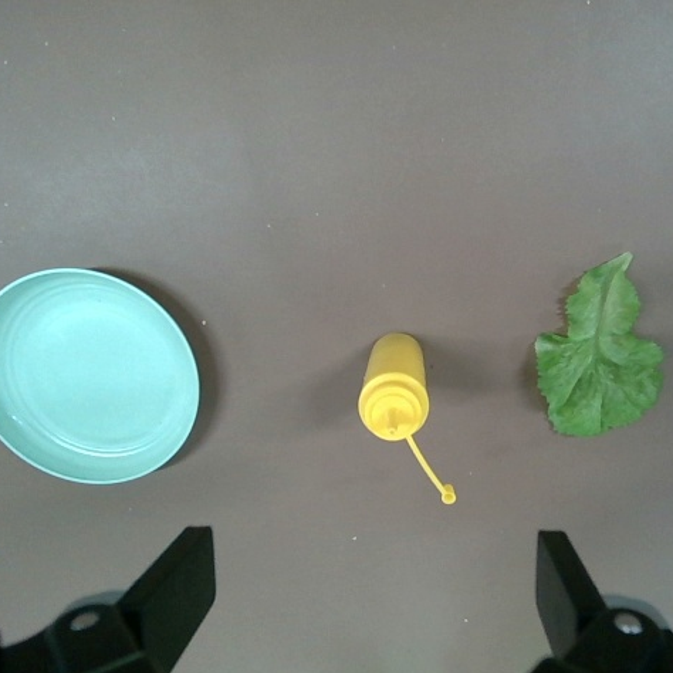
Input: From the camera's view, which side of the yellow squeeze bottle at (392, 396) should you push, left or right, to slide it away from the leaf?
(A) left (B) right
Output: B
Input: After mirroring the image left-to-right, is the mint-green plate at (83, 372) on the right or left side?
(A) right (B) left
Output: A
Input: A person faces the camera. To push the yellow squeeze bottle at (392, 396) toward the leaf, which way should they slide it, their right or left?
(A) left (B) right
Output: A
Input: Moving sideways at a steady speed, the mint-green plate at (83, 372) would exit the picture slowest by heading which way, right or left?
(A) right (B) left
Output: A
